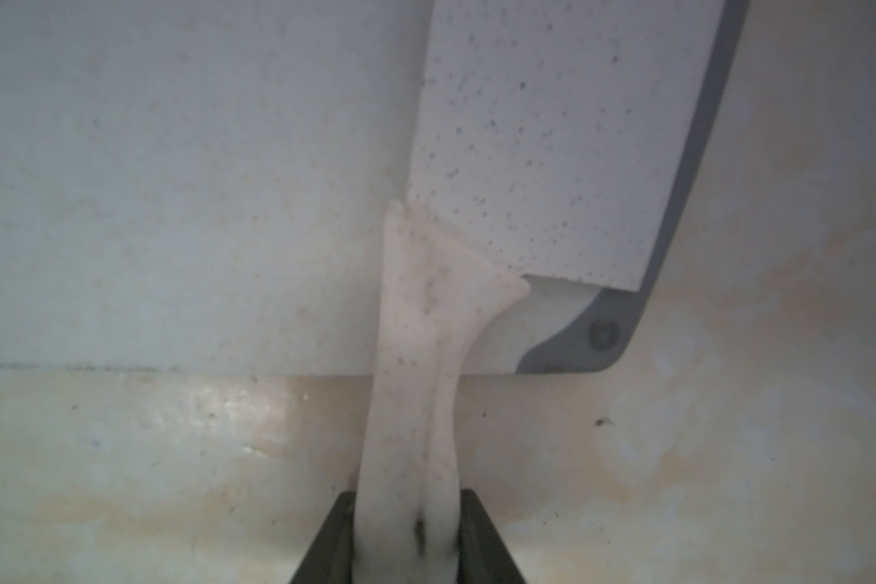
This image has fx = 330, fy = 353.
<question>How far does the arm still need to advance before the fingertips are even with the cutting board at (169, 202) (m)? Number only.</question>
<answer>0.005</answer>
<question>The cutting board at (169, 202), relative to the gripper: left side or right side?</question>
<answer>left</answer>
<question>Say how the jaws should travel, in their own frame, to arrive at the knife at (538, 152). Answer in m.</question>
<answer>0.028 right / 0.083 up / 0.012 forward</answer>
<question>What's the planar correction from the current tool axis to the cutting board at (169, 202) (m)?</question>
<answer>0.049 left / 0.075 up</answer>
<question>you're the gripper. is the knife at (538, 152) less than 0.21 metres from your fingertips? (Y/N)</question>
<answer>Y</answer>
